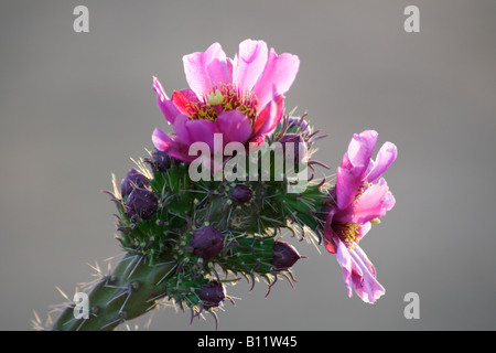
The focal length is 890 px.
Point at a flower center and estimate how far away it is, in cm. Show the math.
Pixel: (224, 104)
Edge pixels: (186, 108), (257, 100)
Size in pixels = √((257 − 186)² + (108 − 100)²) = 71 px
Real size ≈ 2.9 cm
Distance from the camera = focal length × real size ÷ size in pixels = 890 × 2.9 ÷ 71 = 36.4 cm
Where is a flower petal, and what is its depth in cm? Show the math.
Pixel: (276, 76)
Edge pixels: (258, 103), (291, 54)
Size in pixels = √((291 − 258)² + (103 − 54)²) = 59 px
Real size ≈ 2.4 cm
Distance from the camera = focal length × real size ÷ size in pixels = 890 × 2.4 ÷ 59 = 36.2 cm
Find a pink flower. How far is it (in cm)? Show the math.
Pixel: (359, 212)
Edge pixels: (351, 296), (368, 130)
Size in pixels = √((368 − 351)² + (296 − 130)²) = 167 px
Real size ≈ 6.8 cm
Distance from the camera = focal length × real size ÷ size in pixels = 890 × 6.8 ÷ 167 = 36.2 cm
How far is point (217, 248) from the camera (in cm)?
34.9
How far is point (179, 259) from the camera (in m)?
0.365
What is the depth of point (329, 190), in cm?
37.7
